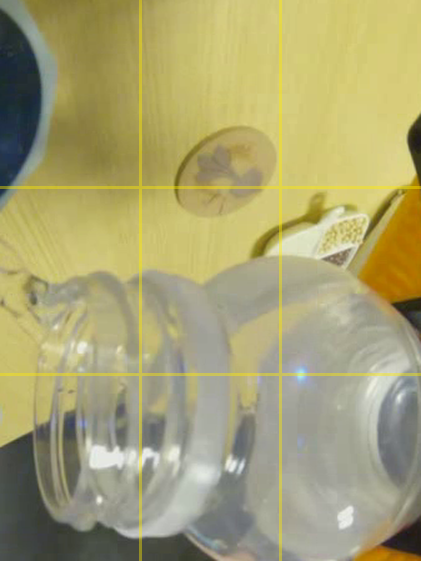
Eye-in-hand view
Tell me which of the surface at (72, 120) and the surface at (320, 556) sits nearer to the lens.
the surface at (320, 556)
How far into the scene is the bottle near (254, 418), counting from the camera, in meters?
0.072 meters
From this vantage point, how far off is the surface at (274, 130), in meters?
0.315 meters
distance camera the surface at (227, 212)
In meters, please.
0.375 meters
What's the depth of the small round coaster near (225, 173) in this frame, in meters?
0.330 meters
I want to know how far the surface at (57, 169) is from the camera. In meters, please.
0.244 meters
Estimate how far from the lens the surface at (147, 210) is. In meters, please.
0.326 meters
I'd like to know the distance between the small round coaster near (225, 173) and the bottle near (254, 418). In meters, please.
0.282 meters
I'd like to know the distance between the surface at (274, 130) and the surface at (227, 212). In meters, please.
0.096 meters
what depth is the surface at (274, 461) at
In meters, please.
0.071 meters
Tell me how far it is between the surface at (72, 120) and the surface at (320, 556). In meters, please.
0.249 meters
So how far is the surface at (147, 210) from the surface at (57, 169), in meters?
0.100 meters
